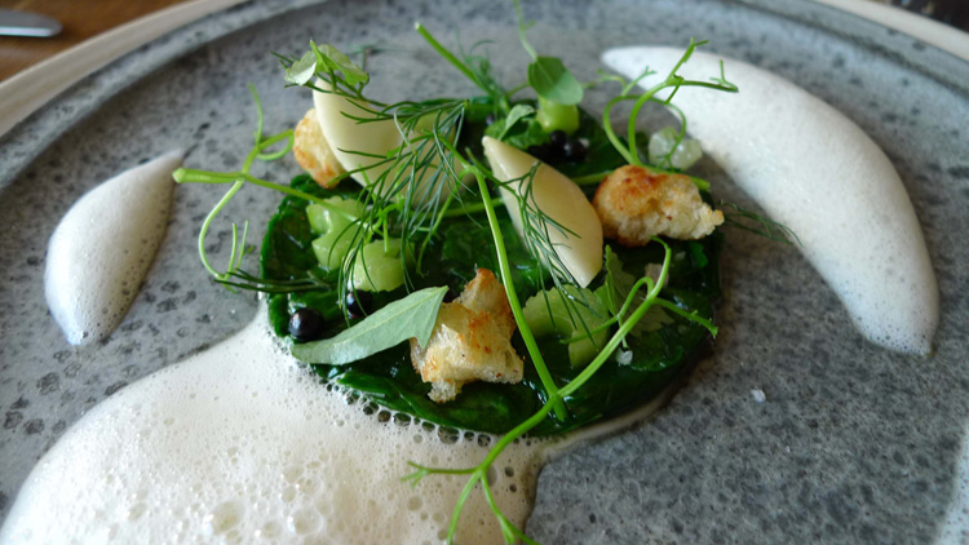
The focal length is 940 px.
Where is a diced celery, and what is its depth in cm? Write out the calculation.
Location: (570, 320)
Edges: (530, 297), (606, 340)
Size in pixels = √((606 - 530)² + (340 - 297)²) = 87 px
True size ≈ 1.6 cm
Distance from the camera = focal length · true size / size in pixels = 940 · 1.6 / 87 = 17.3 cm
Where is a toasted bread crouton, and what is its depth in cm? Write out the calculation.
Location: (469, 341)
Edges: (434, 399), (503, 287)
Size in pixels = √((503 - 434)² + (399 - 287)²) = 132 px
True size ≈ 2.3 cm
Distance from the camera = focal length · true size / size in pixels = 940 · 2.3 / 132 = 16.4 cm
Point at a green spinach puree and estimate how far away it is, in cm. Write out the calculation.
Location: (459, 269)
Edges: (261, 273), (703, 327)
Size in pixels = √((703 - 261)² + (327 - 273)²) = 445 px
True size ≈ 8.4 cm
Distance from the camera = focal length · true size / size in pixels = 940 · 8.4 / 445 = 17.7 cm
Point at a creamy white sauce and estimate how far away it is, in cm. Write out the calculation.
Location: (813, 189)
Edges: (650, 47), (937, 323)
Size in pixels = √((937 - 650)² + (323 - 47)²) = 398 px
True size ≈ 8.6 cm
Distance from the camera = focal length · true size / size in pixels = 940 · 8.6 / 398 = 20.3 cm
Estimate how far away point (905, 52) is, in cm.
22.4
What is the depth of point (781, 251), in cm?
19.7
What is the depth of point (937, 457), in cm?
16.6
